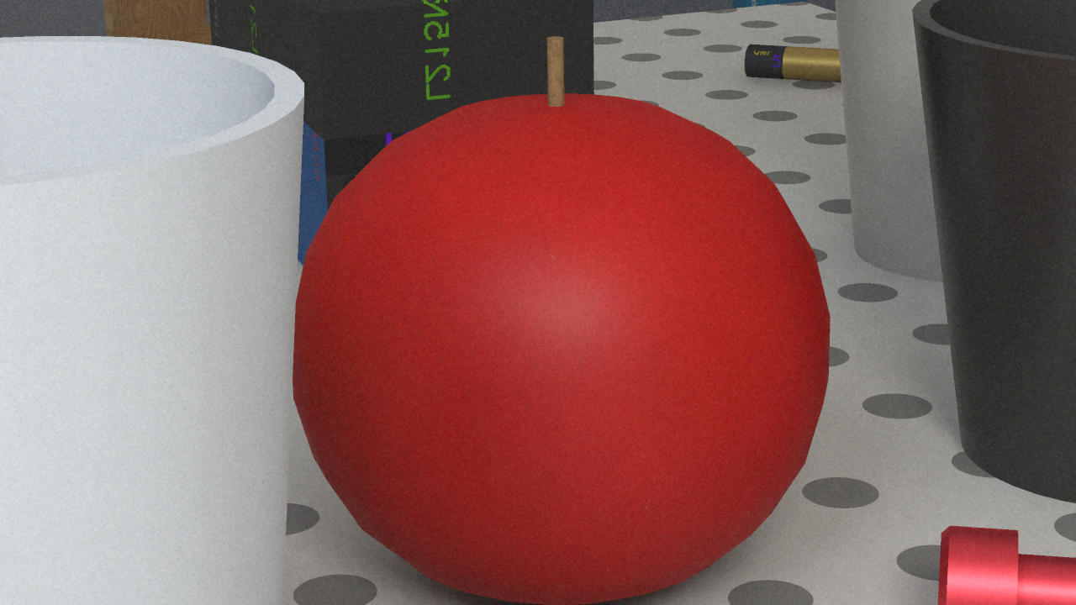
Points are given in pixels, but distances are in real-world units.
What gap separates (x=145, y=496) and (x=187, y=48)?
5.8 cm

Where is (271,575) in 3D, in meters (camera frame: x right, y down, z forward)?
(-0.028, 0.028, 0.220)

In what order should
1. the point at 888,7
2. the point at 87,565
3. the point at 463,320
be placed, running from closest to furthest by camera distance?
the point at 87,565, the point at 463,320, the point at 888,7

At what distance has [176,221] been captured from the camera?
190 mm

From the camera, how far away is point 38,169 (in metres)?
0.241

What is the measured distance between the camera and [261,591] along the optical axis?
0.217 meters

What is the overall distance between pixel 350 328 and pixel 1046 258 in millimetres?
120

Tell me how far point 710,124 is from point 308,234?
6.87 inches

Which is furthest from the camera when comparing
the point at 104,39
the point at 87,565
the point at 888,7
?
the point at 888,7

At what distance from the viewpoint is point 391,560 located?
34.8 centimetres

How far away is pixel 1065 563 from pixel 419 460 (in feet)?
0.314

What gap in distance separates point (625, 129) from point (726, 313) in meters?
0.033

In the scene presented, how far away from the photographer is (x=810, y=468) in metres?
0.381

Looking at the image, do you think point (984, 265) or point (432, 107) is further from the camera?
point (432, 107)

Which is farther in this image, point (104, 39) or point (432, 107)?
point (432, 107)

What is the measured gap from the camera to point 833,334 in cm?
44.9

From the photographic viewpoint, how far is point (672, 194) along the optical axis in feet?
0.985

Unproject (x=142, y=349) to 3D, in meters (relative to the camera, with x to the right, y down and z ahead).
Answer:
(-0.036, 0.004, 0.192)

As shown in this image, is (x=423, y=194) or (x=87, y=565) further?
(x=423, y=194)

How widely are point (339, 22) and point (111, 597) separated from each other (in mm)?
270

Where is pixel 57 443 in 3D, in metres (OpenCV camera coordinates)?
(-0.043, 0.013, 0.191)

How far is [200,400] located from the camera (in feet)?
0.653

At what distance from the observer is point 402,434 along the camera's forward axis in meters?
0.298
